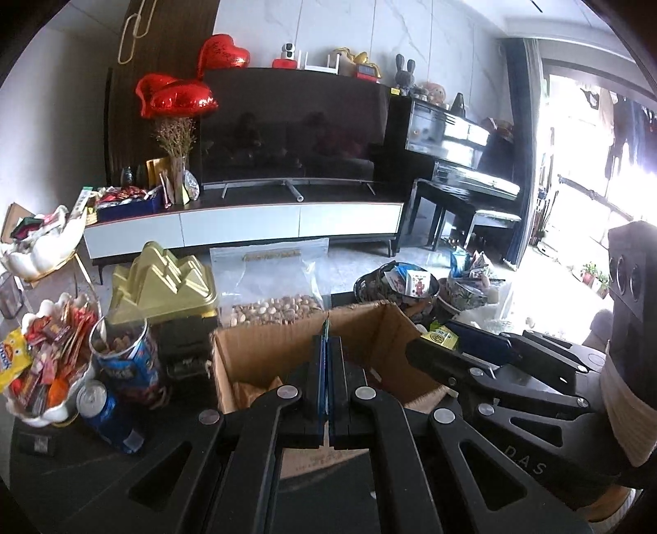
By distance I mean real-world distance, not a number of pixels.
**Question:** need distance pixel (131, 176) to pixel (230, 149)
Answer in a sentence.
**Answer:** They're about 67.4 centimetres apart.

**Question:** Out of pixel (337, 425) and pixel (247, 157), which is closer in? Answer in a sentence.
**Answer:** Pixel (337, 425) is the nearer one.

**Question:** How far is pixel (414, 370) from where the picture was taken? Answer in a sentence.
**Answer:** It's about 30.2 centimetres away.

